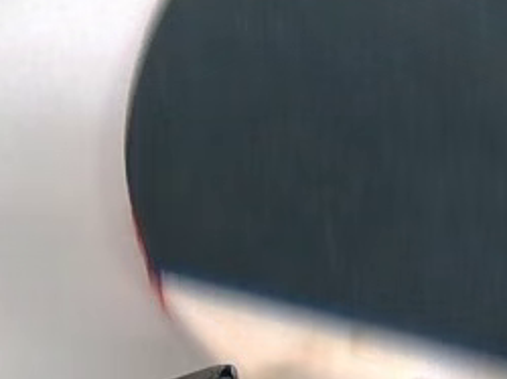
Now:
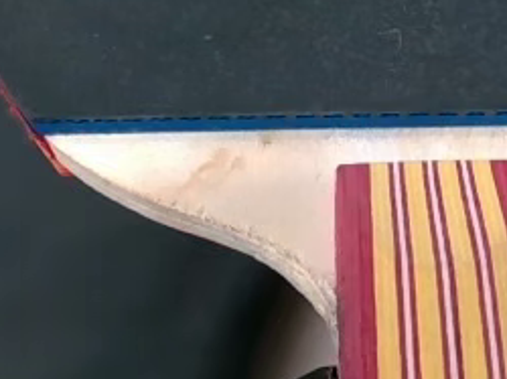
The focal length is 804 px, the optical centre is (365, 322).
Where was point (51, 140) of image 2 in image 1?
moved
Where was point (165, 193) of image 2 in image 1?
moved
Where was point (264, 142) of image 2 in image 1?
moved
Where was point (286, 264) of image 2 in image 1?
moved
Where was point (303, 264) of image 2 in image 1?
moved
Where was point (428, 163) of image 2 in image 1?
moved
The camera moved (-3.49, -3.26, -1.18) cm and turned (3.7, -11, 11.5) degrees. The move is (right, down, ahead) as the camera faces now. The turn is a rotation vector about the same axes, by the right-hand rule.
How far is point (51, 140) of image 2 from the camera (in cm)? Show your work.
Match in image 1: it moved, so can't triangulate
Estimated depth ≈ 11.4 cm
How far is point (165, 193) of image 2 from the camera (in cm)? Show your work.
Match in image 1: it moved, so can't triangulate
Estimated depth ≈ 11.1 cm
